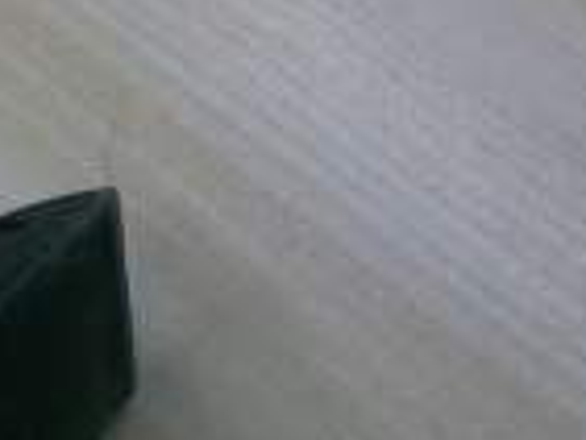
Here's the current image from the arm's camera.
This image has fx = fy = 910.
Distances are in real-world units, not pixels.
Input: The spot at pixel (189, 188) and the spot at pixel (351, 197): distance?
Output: approximately 2.0cm
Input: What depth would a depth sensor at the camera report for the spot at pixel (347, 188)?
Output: approximately 10.9cm
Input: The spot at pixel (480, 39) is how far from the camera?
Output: approximately 11.5cm
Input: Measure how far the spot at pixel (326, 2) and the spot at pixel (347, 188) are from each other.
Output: approximately 2.8cm
